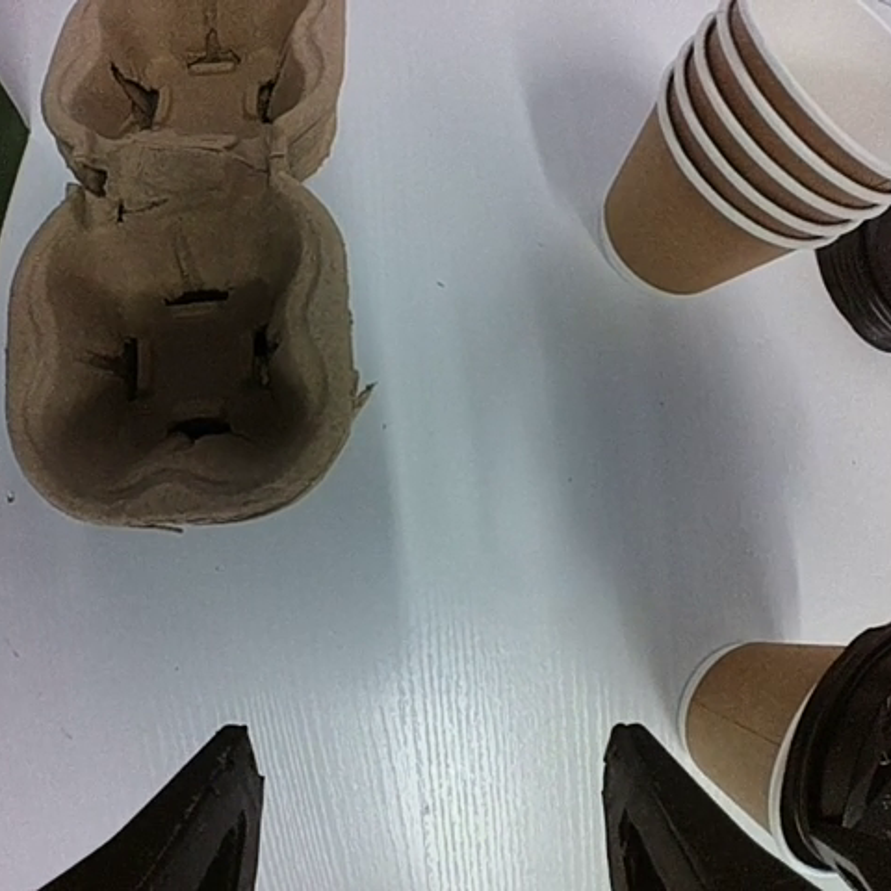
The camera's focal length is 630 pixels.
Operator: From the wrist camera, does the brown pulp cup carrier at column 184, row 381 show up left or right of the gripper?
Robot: The brown pulp cup carrier at column 184, row 381 is positioned to the gripper's left.
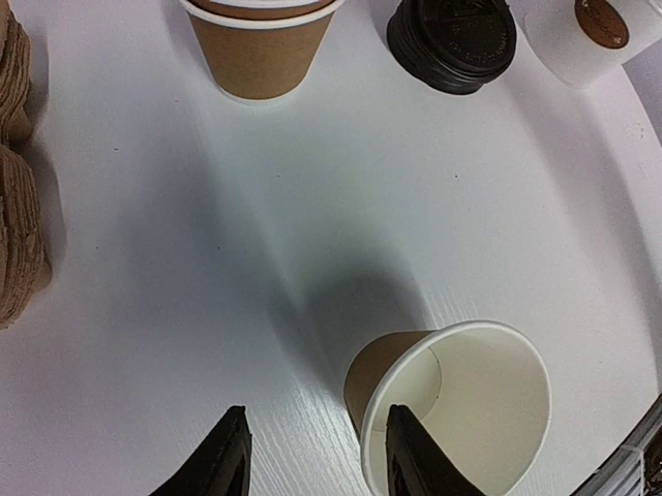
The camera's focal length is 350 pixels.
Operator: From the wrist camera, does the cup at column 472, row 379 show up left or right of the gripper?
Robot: The cup at column 472, row 379 is positioned to the gripper's right.
